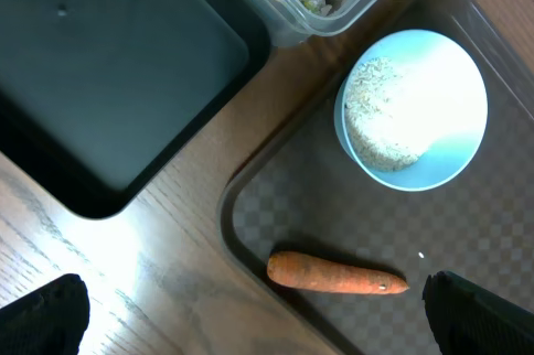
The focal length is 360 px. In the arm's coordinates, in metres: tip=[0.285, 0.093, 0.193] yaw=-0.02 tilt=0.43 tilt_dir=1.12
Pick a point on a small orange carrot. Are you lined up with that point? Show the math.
Small orange carrot: at (297, 270)
Spot straight below the gripper: (206, 190)
Error right in the image ≈ 0.070 m
Error up in the image ≈ -0.061 m
Image right, in the arm's axes = (cos(yaw), sin(yaw)) = (cos(-0.02), sin(-0.02)) = (1.000, -0.020)
Image up, in the arm's axes = (-sin(yaw), cos(yaw)) = (0.020, 1.000)
Move = error right × image right + error up × image up = 0.070 × (1.000, -0.020) + (-0.061) × (0.020, 1.000) = (0.069, -0.062) m
New position = tip + move = (0.285, 0.093) + (0.069, -0.062) = (0.354, 0.031) m
Length of the move = √(0.069² + (-0.062)²) = 0.093 m
Lined up (within 0.02 m)? 0.093 ≥ 0.02, so no
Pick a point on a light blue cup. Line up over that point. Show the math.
Light blue cup: at (422, 50)
Spot straight below the gripper: (206, 190)
Error right in the image ≈ 0.168 m
Error up in the image ≈ 0.114 m
Image right, in the arm's axes = (cos(yaw), sin(yaw)) = (cos(-0.02), sin(-0.02)) = (1.000, -0.020)
Image up, in the arm's axes = (-sin(yaw), cos(yaw)) = (0.020, 1.000)
Move = error right × image right + error up × image up = 0.168 × (1.000, -0.020) + 0.114 × (0.020, 1.000) = (0.170, 0.111) m
New position = tip + move = (0.285, 0.093) + (0.170, 0.111) = (0.455, 0.204) m
Length of the move = √(0.170² + 0.111²) = 0.203 m
Lined up before moving (within 0.02 m)? 0.203 ≥ 0.02, so no
